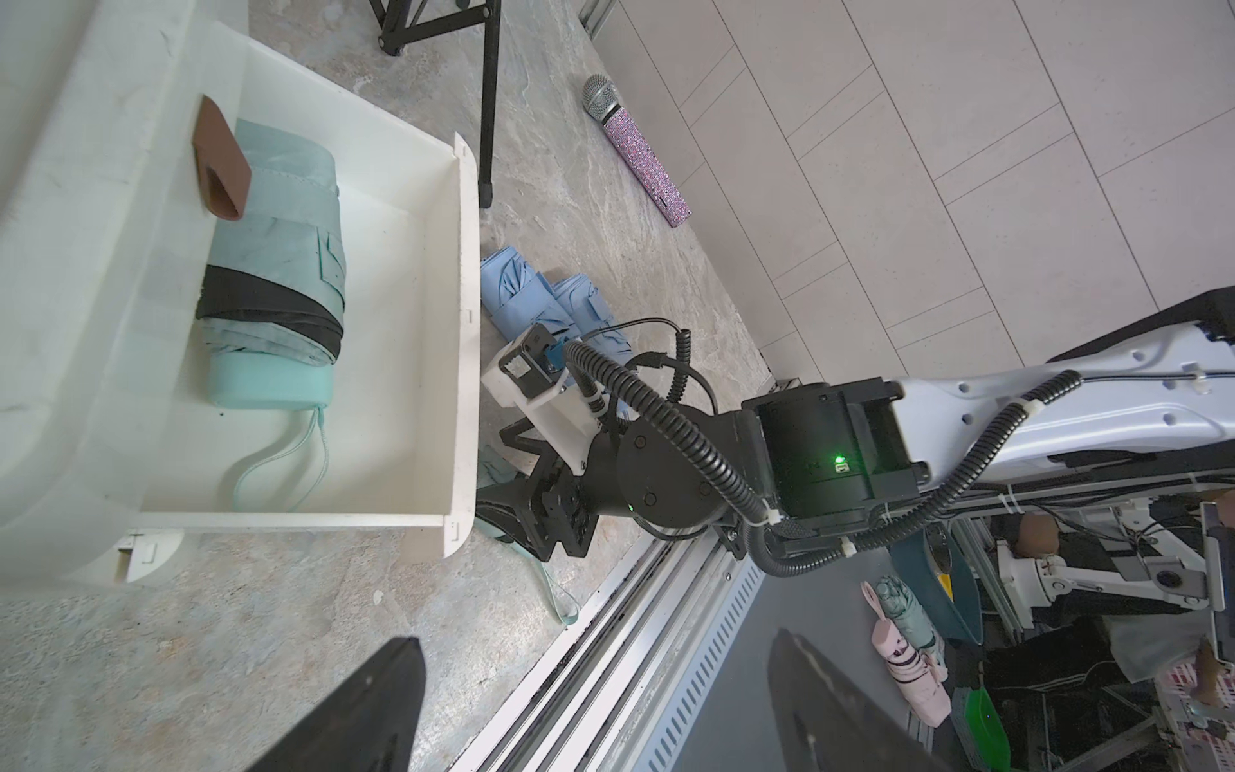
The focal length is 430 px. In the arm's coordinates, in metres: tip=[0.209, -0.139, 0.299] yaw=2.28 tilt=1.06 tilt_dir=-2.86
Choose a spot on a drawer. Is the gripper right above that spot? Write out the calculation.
Drawer: at (461, 266)
Going straight down, the gripper lands at: (357, 634)
Error right in the picture ≈ -0.008 m (measured parallel to the ground, though from here the point appears right of the landing spot)
Error up in the picture ≈ 0.202 m
Picture right, in the arm's axes = (cos(yaw), sin(yaw)) = (cos(2.28), sin(2.28)) = (-0.651, 0.759)
Picture up, in the arm's axes = (-sin(yaw), cos(yaw)) = (-0.759, -0.651)
Move = error right × picture right + error up × picture up = -0.008 × (-0.651, 0.759) + 0.202 × (-0.759, -0.651) = (-0.148, -0.138) m
Target = tip + move = (0.209, -0.139) + (-0.148, -0.138) = (0.061, -0.277) m
Distance to move = √((-0.148)² + (-0.138)²) = 0.202 m
Lined up (within 0.02 m)? 0.202 ≥ 0.02, so no
